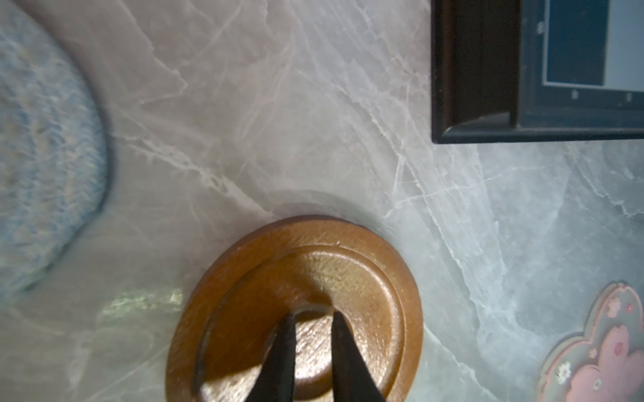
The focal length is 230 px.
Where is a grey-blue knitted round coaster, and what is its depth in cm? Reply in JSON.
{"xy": [52, 136], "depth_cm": 7.0}
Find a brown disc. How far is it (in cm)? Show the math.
Location: (309, 265)
Edges: (184, 309), (421, 308)
Apparent size = sqrt((421 - 184)^2 + (309 - 308)^2) = 237 px
Real size: about 10.0 cm
Depth = focal length * real size / apparent size = 230 * 10.0 / 237 = 9.7 cm
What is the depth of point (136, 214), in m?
0.083
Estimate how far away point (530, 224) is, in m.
0.140
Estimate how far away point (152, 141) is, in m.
0.082
